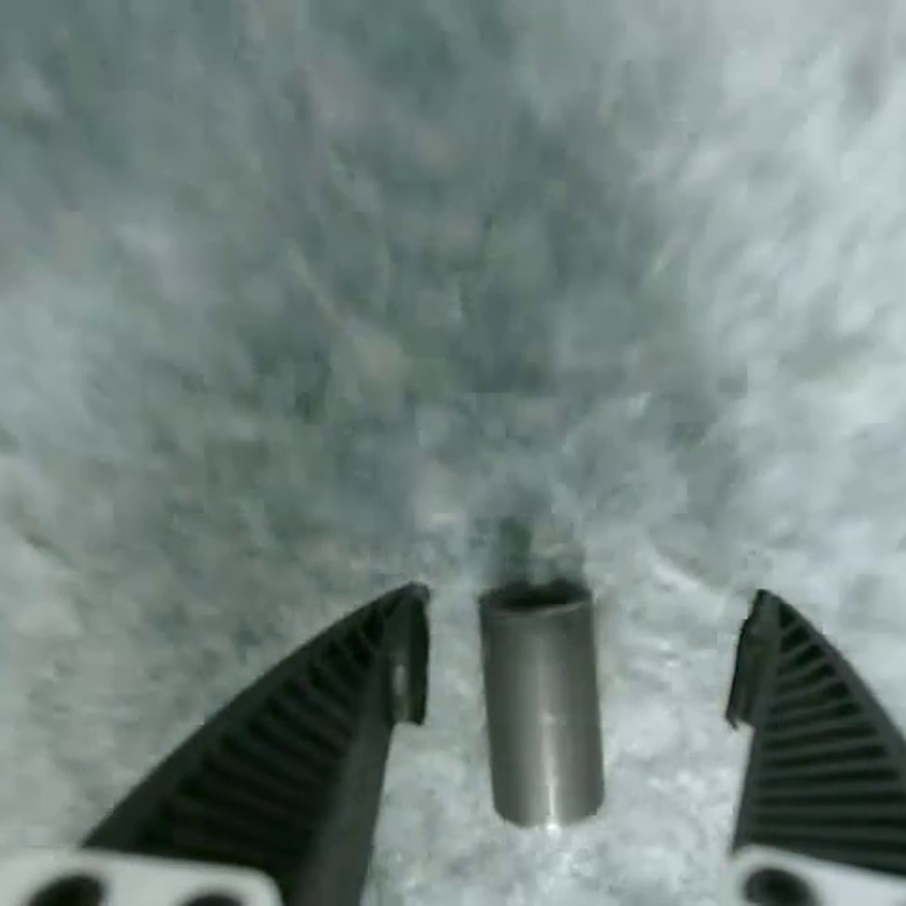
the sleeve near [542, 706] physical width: 17 mm
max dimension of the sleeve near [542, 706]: 36 mm
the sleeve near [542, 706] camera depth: 126 mm
